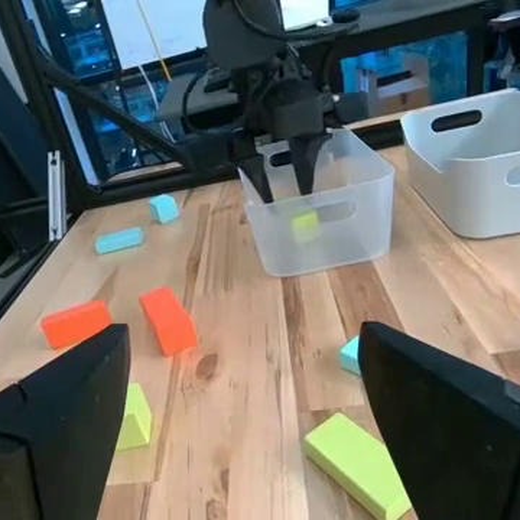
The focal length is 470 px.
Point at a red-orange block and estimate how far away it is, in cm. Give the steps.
Location: (70, 325)
Edge pixels: (46, 335), (109, 314)
Size in the image = sqrt((109 - 46)**2 + (335 - 314)**2) = 66 px
Actual size ~ 6.2 cm
Distance from the camera = focal length * actual size / size in the image = 470 * 6.2 / 66 = 44.2 cm
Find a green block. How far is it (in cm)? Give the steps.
Location: (136, 419)
Edge pixels: (132, 448), (143, 392)
Size in the image = sqrt((143 - 132)**2 + (448 - 392)**2) = 57 px
Actual size ~ 3.8 cm
Distance from the camera = focal length * actual size / size in the image = 470 * 3.8 / 57 = 31.3 cm
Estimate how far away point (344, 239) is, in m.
0.44
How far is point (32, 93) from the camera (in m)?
0.72
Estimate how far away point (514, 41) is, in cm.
263.1
